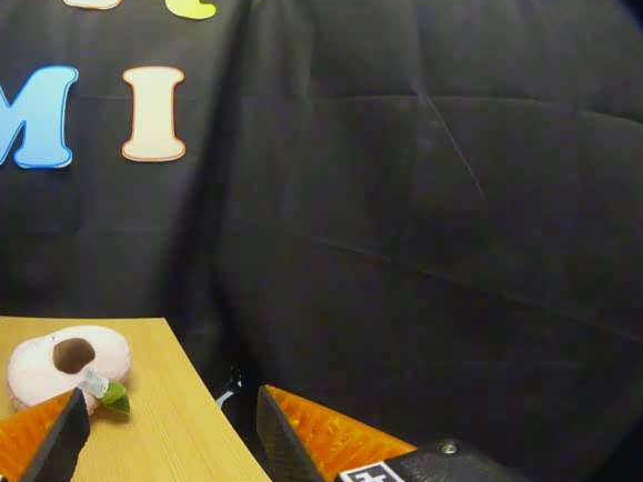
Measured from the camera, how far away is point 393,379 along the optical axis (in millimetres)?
699

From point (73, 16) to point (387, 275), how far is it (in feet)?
3.530

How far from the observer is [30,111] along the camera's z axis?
537 mm

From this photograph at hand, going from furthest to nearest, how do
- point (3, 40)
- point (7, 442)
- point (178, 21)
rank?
point (178, 21), point (3, 40), point (7, 442)

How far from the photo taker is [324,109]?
80.9 cm

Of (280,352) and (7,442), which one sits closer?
(7,442)

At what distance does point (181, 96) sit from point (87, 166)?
0.332m

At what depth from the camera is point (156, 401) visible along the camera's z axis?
43.3 centimetres

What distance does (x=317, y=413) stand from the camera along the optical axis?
0.125 metres

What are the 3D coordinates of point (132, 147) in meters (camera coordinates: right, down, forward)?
(-0.424, -0.255, 0.712)

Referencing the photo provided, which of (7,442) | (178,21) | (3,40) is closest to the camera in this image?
(7,442)

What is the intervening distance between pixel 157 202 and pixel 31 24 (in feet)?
2.203

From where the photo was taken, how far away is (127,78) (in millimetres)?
700

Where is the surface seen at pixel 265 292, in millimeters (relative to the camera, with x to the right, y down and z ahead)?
(-133, 144, 861)

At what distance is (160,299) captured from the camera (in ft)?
2.613

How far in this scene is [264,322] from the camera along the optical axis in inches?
33.97

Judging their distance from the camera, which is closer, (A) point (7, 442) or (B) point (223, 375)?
(A) point (7, 442)

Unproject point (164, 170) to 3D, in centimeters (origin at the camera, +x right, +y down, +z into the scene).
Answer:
(-36.6, -19.6, 77.2)

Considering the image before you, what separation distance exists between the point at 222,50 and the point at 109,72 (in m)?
0.359

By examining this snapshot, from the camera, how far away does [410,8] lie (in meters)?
0.676

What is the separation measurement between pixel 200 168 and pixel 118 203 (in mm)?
233

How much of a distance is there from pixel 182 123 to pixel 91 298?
1.783 ft
